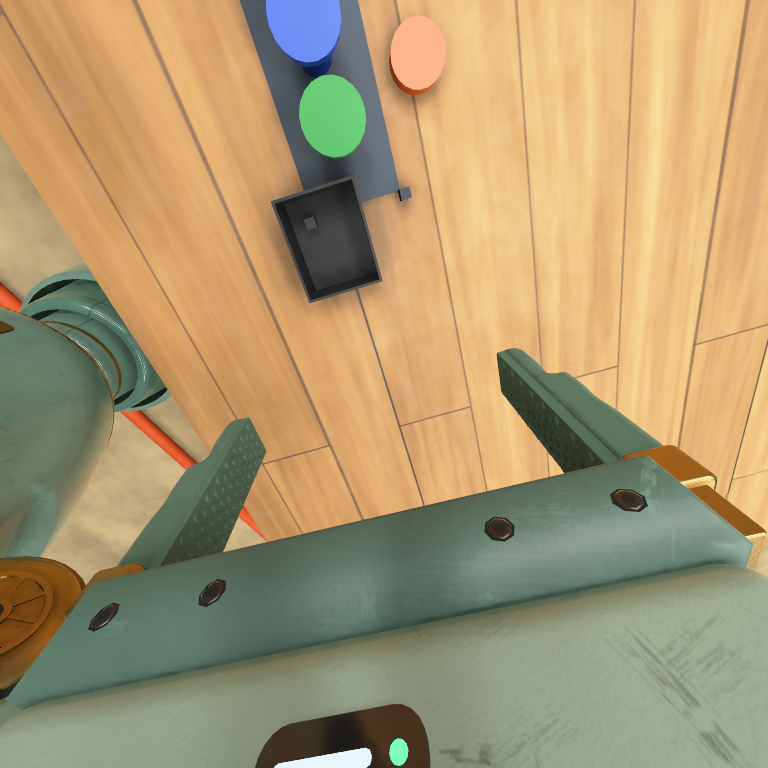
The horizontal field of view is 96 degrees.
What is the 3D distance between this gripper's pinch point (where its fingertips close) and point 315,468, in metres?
0.47

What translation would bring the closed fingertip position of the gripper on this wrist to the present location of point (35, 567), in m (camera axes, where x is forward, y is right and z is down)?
(0.107, -0.261, 0.131)

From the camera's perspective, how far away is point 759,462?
0.66 metres

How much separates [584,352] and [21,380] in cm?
73.7

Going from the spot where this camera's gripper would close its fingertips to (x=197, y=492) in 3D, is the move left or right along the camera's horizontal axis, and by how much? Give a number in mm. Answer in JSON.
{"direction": "left", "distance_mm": 57}

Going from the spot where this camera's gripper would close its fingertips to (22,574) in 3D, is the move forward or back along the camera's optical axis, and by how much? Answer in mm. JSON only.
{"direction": "forward", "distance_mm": 96}

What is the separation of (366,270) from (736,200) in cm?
49.0

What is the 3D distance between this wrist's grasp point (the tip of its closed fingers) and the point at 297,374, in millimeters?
375

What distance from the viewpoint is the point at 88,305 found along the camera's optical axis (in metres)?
0.61

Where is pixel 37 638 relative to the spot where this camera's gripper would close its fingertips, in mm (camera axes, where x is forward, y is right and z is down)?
(76, -228, 162)

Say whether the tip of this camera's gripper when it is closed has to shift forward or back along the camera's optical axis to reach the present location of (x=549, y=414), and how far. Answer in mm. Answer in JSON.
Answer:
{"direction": "back", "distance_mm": 49}

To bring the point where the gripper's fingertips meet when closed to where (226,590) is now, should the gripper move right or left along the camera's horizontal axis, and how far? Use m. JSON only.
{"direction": "left", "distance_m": 0.023}

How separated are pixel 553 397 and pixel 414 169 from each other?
39.1cm

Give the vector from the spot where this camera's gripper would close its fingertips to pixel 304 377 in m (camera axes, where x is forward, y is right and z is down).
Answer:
(0.356, -0.115, -0.019)

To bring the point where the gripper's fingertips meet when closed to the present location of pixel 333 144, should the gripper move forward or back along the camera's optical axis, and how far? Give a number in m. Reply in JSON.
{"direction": "forward", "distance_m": 0.164}

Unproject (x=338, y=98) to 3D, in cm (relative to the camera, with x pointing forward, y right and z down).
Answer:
(30.2, -4.0, -25.3)

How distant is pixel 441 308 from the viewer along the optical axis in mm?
477

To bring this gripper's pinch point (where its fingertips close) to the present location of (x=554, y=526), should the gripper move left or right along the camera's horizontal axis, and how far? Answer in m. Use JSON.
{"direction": "right", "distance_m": 0.031}

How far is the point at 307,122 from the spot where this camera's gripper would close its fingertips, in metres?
0.30

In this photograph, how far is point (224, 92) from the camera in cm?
35.7
